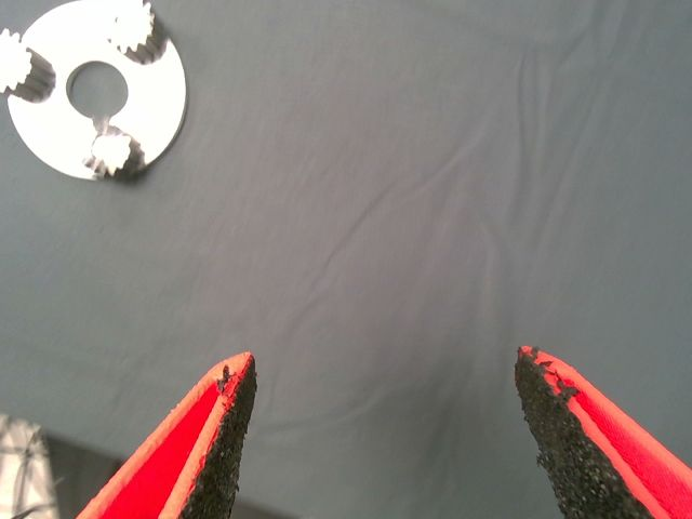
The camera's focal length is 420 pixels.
Input: How much distance separates the camera from the disc near (152, 97)?
Output: 34.3cm
Input: Less than 18cm between the lens and point (74, 344)?
Output: no
Input: What's the depth of point (211, 440) in this frame?
Output: 6.8cm
Input: What depth does the camera see point (455, 140) at?
Output: 36.3cm
Input: Along the viewing direction, how far away is point (543, 228)?
Output: 36.7cm
Input: Quick check: how far is the disc near (152, 97) from point (74, 344)?
Output: 21.6cm
